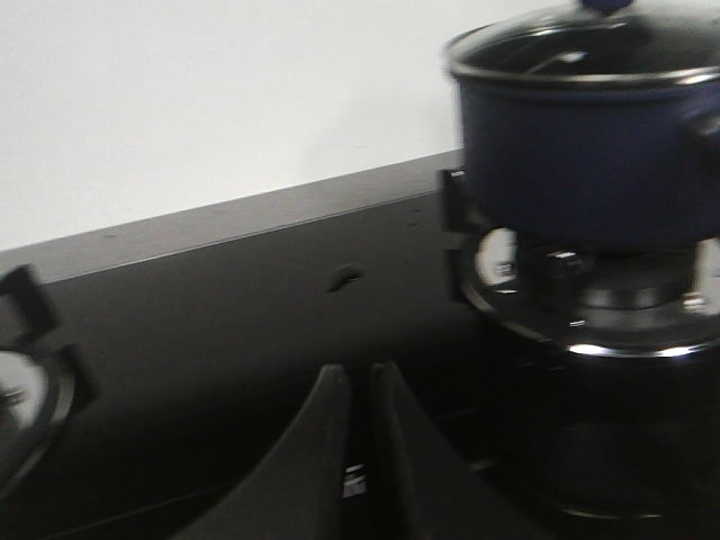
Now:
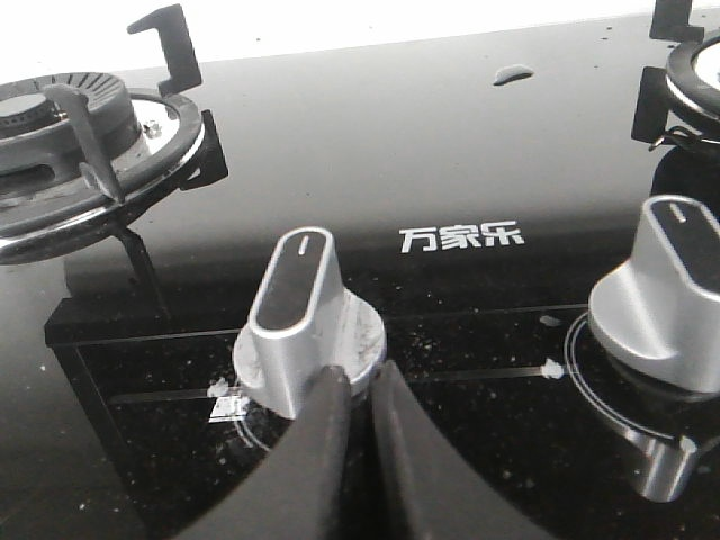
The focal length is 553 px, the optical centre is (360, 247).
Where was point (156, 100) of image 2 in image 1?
[13, 349]
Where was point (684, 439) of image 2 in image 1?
out of view
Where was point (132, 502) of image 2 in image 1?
out of view
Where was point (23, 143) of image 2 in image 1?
out of view
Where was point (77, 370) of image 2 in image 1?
out of view
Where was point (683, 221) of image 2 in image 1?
hidden
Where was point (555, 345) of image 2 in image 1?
out of view
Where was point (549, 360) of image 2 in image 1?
out of view
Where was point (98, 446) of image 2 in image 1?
out of view
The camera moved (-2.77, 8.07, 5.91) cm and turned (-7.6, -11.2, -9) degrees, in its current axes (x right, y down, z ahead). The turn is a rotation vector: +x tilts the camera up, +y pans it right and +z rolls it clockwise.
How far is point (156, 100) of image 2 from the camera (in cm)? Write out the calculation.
Same point in image 1: (13, 349)
Lens distortion: small
Corrected for the turn = (13, 349) rotated by (7.6, 11.2, 9) degrees = (146, 227)
Disparity in y = 227 − 100 = 127 px
Pixels from centre = 227 − 247 = -20 px
Depth = (focal length × move down − pixels from centre × move ahead) ÷ disparity = (553 × 8.07 − (-20) × 5.91) ÷ 127 = (4462.71 − (-118.2)) ÷ 127 = 4580.91 ÷ 127 = 36.1 cm
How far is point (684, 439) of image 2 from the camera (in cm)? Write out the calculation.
Same point in image 1: out of view, so can't triangulate
Depth by eye ≈ 13.9 cm
